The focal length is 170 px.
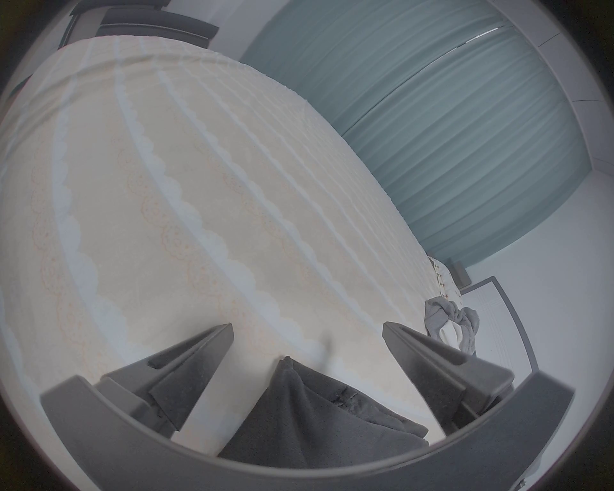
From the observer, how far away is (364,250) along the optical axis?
0.917 ft

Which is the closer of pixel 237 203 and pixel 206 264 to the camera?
pixel 206 264

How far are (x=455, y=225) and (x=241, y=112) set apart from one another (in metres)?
1.705

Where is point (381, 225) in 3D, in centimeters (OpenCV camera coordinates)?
(22.1, -6.0, 46.3)

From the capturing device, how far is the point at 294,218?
0.185m

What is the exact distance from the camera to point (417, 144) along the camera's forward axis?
1040 millimetres

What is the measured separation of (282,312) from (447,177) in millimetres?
1603

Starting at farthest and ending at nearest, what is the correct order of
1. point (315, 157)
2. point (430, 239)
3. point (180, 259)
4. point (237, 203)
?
1. point (430, 239)
2. point (315, 157)
3. point (237, 203)
4. point (180, 259)

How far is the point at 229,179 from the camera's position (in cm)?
14.6

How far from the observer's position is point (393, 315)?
246mm

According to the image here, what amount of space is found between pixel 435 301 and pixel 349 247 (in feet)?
1.306

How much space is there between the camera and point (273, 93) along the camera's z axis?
1.485 ft

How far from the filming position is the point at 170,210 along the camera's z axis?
0.312 feet

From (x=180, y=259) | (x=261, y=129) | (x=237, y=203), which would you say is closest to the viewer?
(x=180, y=259)

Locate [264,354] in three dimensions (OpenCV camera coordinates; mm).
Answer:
(-28, 72, 96)

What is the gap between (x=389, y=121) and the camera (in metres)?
1.050

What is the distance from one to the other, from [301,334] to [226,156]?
0.191 meters

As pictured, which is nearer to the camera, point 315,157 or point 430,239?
point 315,157

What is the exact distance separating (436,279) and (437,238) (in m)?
0.632

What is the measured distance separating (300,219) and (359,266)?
0.115 meters

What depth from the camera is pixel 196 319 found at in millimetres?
80

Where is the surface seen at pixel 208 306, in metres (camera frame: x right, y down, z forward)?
(-0.059, 0.036, 0.088)

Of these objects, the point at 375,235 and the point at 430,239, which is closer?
the point at 375,235
